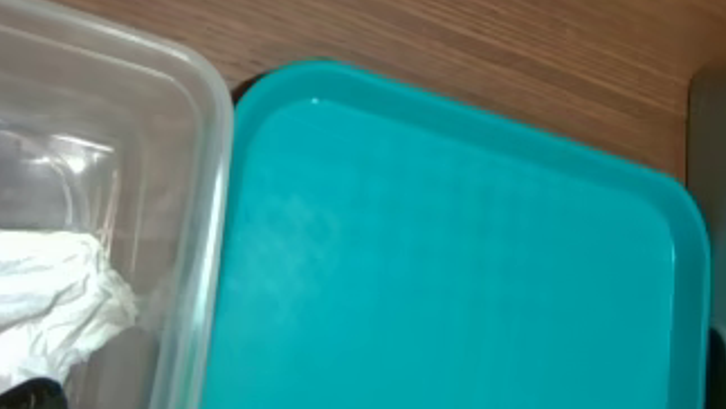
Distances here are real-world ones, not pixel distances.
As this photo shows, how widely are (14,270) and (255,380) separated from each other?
115mm

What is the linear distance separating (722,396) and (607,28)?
22.8 centimetres

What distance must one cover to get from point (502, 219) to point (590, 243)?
62mm

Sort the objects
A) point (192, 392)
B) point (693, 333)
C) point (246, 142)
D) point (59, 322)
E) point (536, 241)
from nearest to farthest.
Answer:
point (192, 392)
point (59, 322)
point (246, 142)
point (536, 241)
point (693, 333)

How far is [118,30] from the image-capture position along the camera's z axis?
20.2 cm

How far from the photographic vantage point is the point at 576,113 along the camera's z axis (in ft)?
1.37

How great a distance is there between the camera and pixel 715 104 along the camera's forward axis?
0.45 m

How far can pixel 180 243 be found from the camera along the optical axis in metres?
0.21

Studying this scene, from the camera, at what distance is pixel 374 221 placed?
13.63 inches

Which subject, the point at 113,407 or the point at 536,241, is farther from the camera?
the point at 536,241

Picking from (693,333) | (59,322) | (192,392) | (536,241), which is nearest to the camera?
(192,392)

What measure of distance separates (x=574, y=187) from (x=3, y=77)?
0.28 m

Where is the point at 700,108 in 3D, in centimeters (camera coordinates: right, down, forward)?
(22.1, -6.2, 45.9)

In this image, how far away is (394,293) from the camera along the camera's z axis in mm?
347

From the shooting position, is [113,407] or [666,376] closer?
[113,407]

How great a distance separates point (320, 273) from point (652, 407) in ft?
0.72

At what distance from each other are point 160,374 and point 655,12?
15.49 inches

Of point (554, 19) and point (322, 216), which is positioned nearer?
point (322, 216)

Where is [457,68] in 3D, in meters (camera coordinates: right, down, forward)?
(0.050, -0.072, 0.381)

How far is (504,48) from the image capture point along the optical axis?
15.63 inches

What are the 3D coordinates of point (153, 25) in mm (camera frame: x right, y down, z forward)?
(-87, -76, 312)

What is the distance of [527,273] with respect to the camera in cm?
38.2

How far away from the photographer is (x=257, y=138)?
323 millimetres
